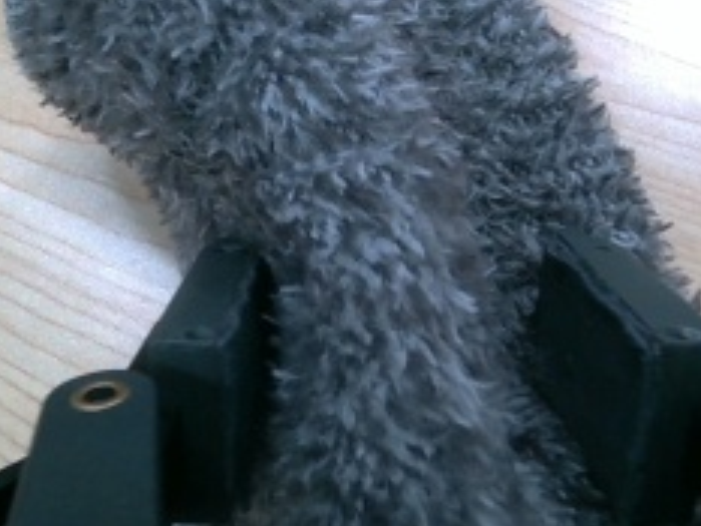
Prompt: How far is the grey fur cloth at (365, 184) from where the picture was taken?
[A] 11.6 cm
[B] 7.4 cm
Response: B

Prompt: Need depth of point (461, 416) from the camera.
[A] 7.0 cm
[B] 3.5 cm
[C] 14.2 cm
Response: A

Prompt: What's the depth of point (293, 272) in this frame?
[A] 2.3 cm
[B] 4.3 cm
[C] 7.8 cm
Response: C

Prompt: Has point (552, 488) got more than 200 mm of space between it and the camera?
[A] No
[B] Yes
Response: A

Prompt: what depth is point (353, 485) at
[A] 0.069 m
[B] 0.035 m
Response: A

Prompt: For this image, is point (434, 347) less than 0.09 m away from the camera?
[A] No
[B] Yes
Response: B

